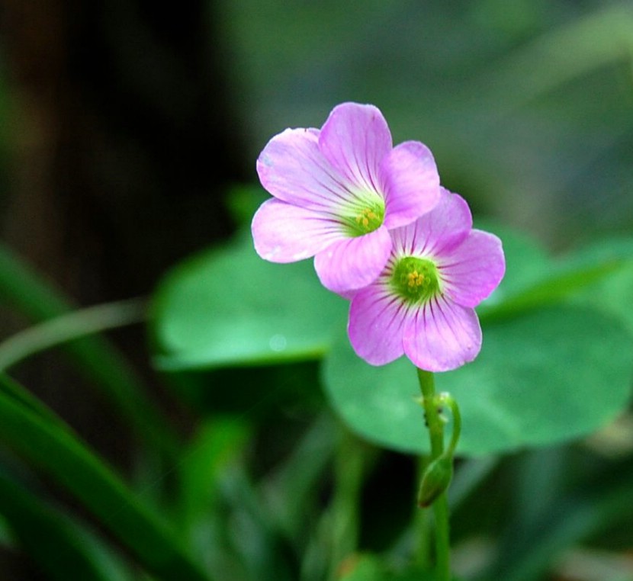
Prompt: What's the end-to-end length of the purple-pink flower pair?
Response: It's about 2.8 cm long.

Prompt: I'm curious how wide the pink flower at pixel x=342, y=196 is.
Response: It measures about 1.8 cm.

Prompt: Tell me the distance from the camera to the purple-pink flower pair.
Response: It's 11.2 cm away.

